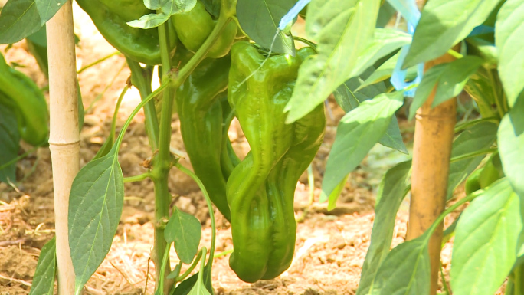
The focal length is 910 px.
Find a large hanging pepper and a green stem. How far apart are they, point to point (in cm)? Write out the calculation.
Large hanging pepper: pixel (267, 161), depth ≈ 71.2 cm
Green stem: pixel (208, 207), depth ≈ 72.8 cm
Difference across the image ≈ 6.0 cm
Depth difference = 72.8 − 71.2 = 1.6 cm
Distance = √(difference across the image² + depth difference²) = √(6.0² + 1.6²) = 6.2 cm
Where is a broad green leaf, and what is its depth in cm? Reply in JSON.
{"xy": [358, 136], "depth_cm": 56.0}
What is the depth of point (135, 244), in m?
0.959
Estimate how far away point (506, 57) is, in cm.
50.7
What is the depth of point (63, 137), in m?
0.708
